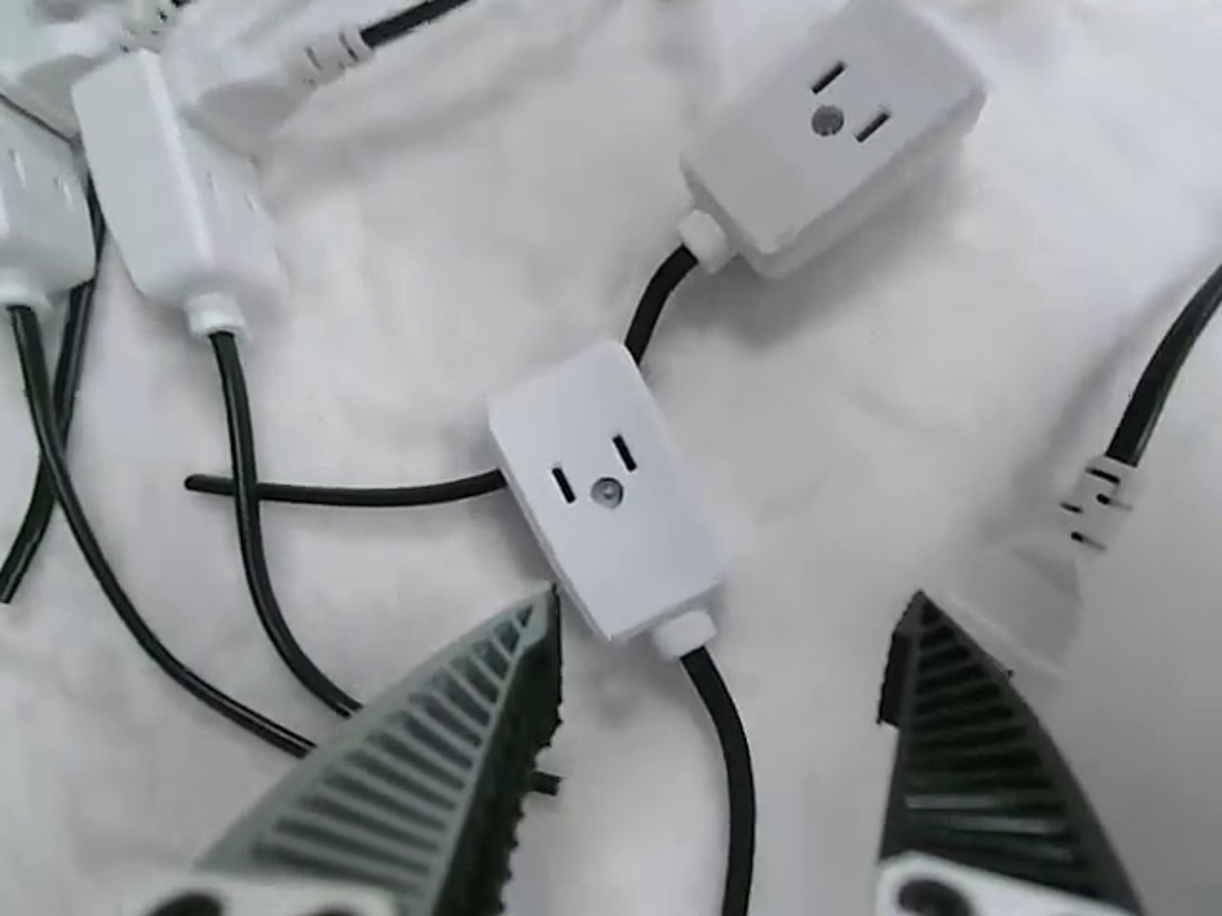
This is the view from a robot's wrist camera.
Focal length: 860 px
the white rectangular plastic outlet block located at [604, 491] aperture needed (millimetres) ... 29
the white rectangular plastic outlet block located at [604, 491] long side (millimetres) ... 49
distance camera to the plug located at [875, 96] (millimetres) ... 149
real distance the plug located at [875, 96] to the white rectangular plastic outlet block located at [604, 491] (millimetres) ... 83
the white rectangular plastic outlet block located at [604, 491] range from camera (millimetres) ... 154
